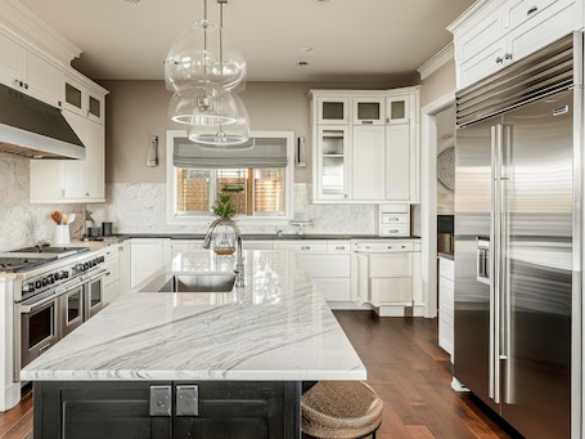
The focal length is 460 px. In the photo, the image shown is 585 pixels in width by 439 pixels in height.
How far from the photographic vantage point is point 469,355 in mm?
3174

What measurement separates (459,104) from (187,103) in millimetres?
1939

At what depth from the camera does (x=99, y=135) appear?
5.38 m

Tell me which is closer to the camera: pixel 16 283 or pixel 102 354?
pixel 102 354

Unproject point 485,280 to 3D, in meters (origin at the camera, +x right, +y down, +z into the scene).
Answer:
(1.18, 0.37, 2.95)

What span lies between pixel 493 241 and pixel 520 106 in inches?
30.6

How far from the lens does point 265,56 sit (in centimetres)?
506

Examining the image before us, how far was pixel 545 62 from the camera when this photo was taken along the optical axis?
2.45 meters

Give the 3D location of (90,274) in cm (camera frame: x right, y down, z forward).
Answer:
(-190, 52, 422)

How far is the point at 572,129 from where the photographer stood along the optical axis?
2251 mm

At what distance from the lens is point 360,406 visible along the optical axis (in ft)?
5.77

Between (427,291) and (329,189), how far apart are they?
5.54ft

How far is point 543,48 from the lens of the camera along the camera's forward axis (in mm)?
2468

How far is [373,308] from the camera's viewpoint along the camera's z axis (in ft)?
19.3

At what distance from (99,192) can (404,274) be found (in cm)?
380

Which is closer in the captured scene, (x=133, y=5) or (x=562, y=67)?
(x=562, y=67)

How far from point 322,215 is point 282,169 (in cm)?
82

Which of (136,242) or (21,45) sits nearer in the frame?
(21,45)

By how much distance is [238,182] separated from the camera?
6.20 metres

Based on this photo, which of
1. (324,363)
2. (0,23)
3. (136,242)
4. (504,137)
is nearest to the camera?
(324,363)

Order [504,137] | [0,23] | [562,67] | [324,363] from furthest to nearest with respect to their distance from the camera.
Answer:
[0,23] → [504,137] → [562,67] → [324,363]

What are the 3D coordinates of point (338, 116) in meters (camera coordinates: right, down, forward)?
(0.57, -1.28, 5.82)

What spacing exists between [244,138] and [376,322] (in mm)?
2985
